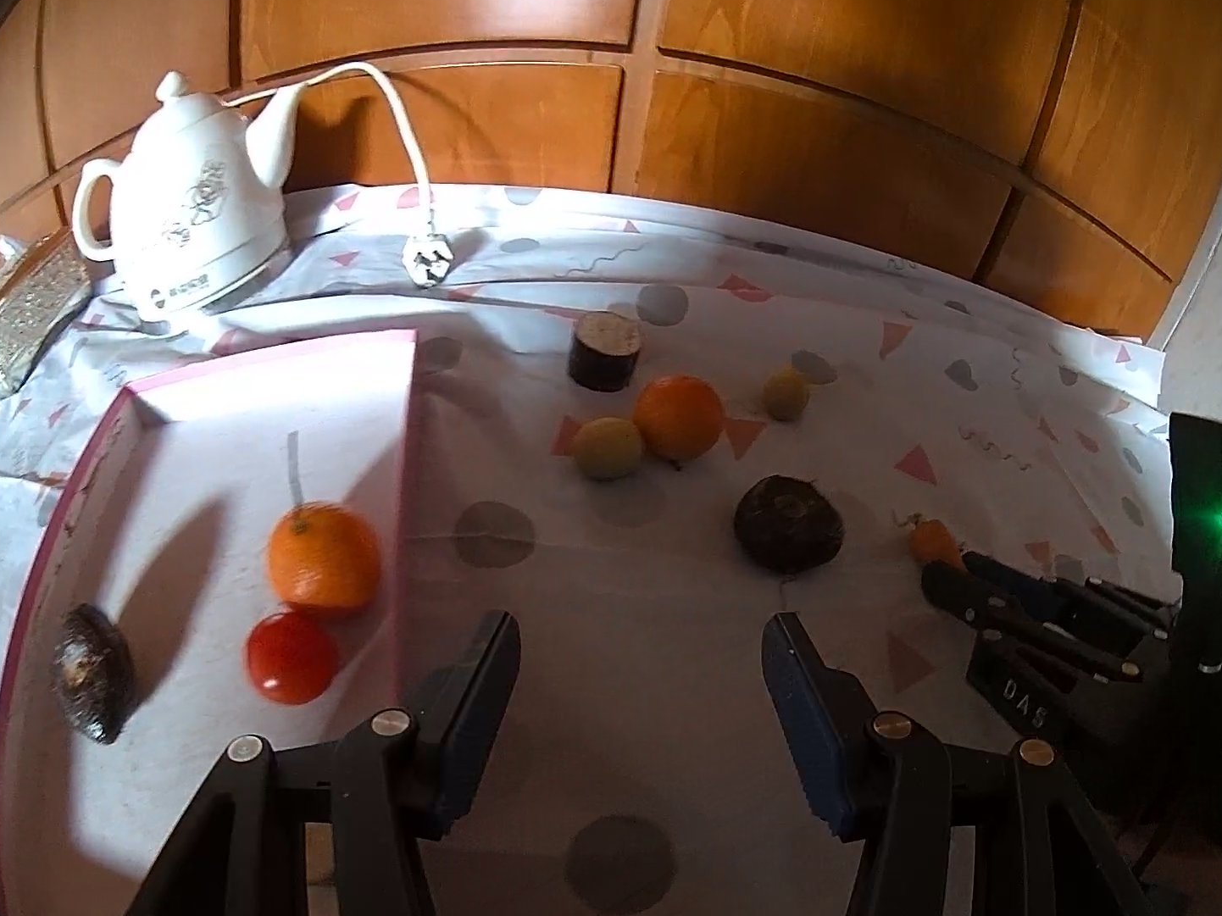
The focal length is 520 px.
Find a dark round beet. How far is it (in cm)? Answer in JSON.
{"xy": [786, 525], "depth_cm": 19.2}
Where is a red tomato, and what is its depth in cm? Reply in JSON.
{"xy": [287, 652], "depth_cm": 12.0}
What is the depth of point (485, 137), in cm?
35.4
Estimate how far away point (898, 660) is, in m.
0.18
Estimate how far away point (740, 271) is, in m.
0.37
